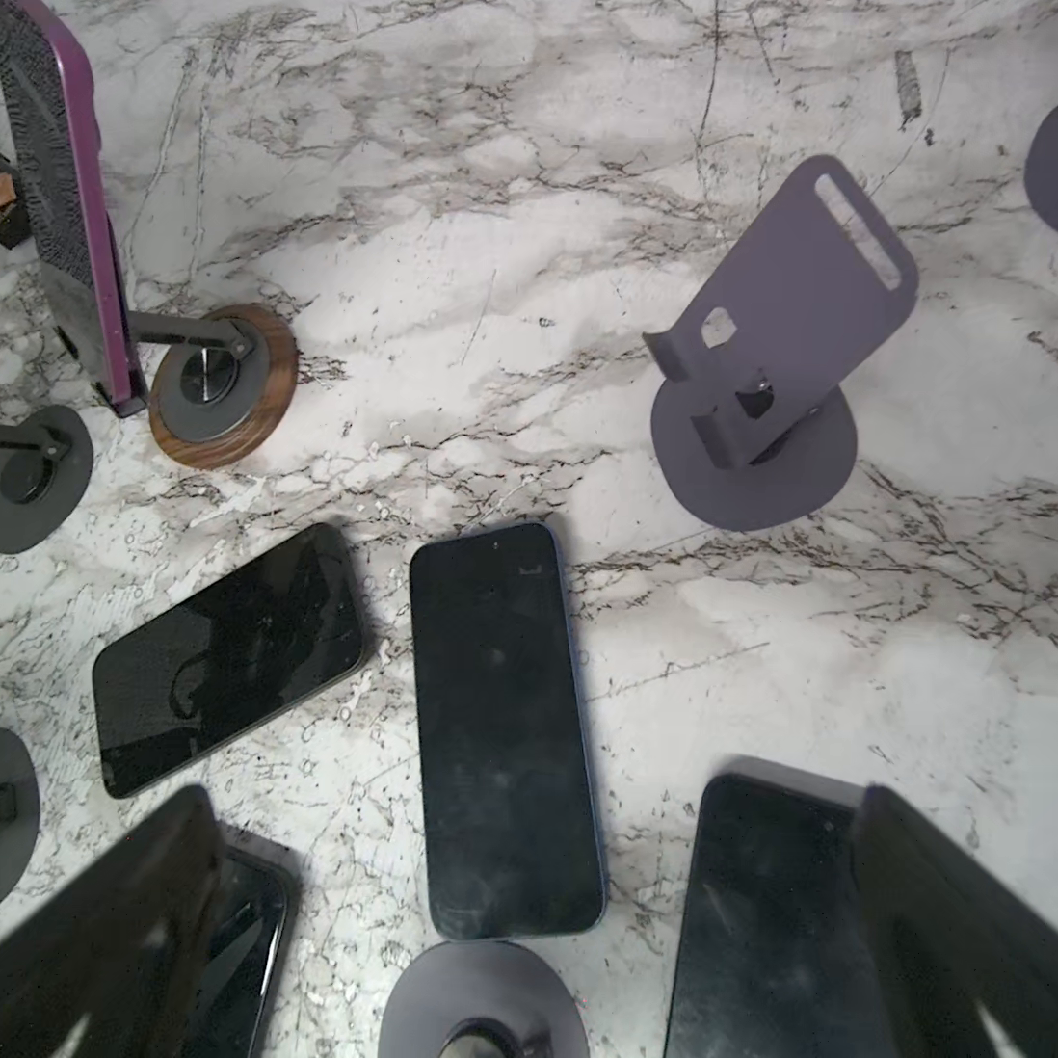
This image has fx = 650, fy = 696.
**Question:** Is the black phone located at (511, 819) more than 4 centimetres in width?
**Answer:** yes

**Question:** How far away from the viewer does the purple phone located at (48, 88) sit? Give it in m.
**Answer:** 0.227 metres

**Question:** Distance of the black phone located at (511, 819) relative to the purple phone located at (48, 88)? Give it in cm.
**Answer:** 30.3 centimetres

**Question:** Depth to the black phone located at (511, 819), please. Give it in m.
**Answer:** 0.256 metres

